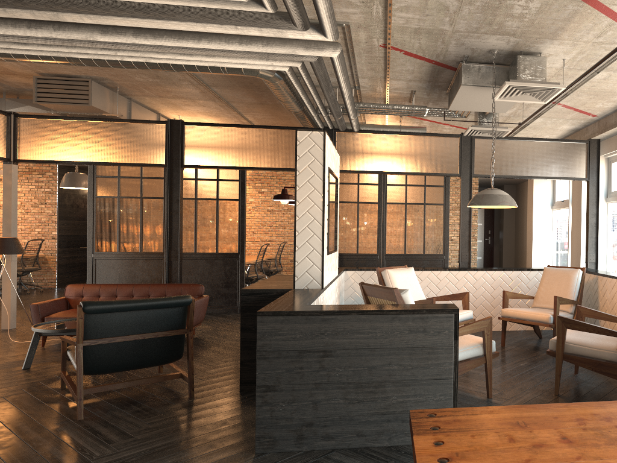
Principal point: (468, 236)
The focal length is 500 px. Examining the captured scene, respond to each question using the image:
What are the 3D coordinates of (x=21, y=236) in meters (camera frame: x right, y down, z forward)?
(-9.45, 0.00, 10.62)

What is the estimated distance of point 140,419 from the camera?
339 centimetres

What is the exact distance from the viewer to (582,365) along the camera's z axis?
3.96m

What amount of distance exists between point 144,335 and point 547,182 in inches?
349

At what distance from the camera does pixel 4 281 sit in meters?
6.33

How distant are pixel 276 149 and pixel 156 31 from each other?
3160mm

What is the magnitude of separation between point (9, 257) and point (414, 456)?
7.68 metres

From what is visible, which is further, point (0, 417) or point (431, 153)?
point (431, 153)

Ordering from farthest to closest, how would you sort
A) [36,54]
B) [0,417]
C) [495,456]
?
1. [36,54]
2. [0,417]
3. [495,456]

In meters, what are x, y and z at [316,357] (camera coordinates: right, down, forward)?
(-0.88, 0.71, 2.95)

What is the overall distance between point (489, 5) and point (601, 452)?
3.65 meters

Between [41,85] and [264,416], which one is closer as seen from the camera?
[264,416]

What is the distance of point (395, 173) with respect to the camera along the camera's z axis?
713cm

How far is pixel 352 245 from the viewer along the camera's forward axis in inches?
319

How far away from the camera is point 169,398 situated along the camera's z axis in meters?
3.82

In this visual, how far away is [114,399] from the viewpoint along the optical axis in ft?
12.4

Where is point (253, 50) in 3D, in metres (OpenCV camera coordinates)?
(-1.68, -1.46, 3.94)

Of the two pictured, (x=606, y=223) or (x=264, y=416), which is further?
(x=606, y=223)

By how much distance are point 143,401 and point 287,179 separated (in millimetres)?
8318

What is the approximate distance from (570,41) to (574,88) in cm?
152

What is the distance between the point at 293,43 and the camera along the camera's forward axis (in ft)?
12.9

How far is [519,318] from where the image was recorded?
18.1 ft

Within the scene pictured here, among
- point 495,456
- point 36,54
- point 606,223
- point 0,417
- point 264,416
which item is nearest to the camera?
point 495,456
